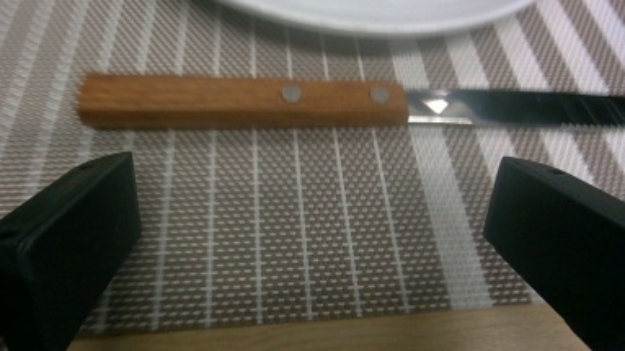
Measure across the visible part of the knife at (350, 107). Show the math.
True size ≈ 1.3 cm
Edges: (350, 125), (351, 82)
Size in pixels = √((351 - 350)² + (125 - 82)²) = 43 px
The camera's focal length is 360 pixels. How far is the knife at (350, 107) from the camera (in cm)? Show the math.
Distance from the camera = focal length × true size / size in pixels = 360 × 1.3 / 43 = 10.9 cm
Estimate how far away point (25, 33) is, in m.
0.127
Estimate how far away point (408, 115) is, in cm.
11.1
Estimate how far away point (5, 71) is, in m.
0.119
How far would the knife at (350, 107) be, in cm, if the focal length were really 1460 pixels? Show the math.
Distance from the camera = focal length × true size / size in pixels = 1460 × 1.3 / 43 = 44.1 cm
